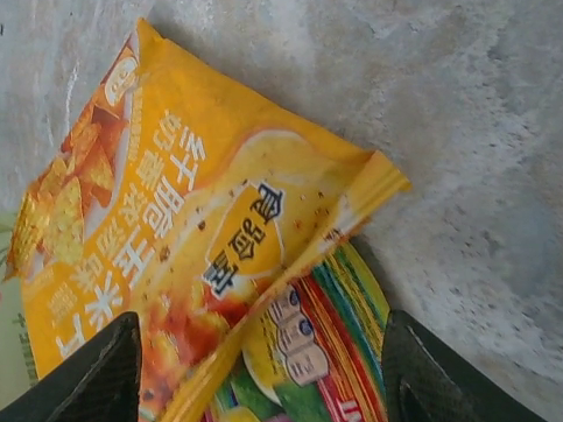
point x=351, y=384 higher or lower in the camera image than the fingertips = lower
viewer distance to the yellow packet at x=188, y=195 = 13.6 cm
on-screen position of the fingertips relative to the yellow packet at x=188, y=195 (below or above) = below
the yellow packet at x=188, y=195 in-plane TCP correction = 2.2 cm left, then 0.6 cm up
